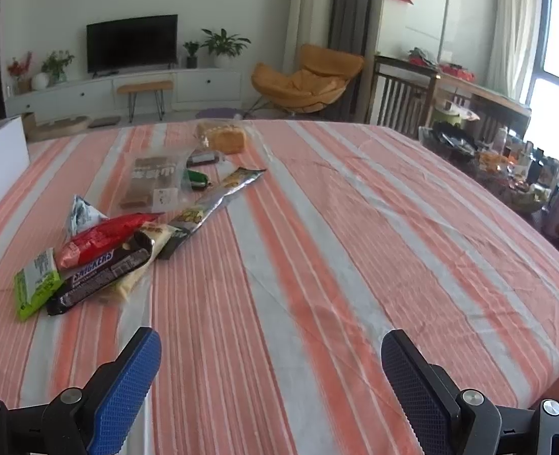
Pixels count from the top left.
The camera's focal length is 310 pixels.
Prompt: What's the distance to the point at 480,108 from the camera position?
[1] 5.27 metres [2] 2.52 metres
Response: 2

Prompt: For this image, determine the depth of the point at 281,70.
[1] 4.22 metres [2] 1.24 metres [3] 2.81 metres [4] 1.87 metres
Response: 3

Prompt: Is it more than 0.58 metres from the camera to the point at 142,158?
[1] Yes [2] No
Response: 2

